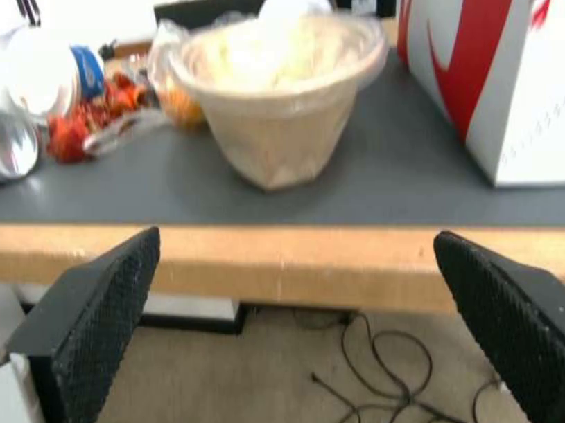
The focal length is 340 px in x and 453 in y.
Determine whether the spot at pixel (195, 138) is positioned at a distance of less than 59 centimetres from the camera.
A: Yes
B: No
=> A: Yes
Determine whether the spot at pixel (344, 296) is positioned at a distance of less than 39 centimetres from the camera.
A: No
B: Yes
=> B: Yes
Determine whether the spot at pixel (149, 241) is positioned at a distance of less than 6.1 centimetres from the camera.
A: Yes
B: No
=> B: No
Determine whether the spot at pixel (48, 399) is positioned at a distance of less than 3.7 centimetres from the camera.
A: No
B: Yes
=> A: No
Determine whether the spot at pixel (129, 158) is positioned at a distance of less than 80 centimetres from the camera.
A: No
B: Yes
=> B: Yes
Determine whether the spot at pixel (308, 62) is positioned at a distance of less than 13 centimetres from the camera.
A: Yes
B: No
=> B: No
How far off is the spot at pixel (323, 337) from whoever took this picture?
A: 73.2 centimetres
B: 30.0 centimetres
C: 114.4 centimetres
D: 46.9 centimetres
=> C: 114.4 centimetres
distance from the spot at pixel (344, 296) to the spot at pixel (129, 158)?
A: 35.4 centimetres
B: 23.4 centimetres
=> B: 23.4 centimetres
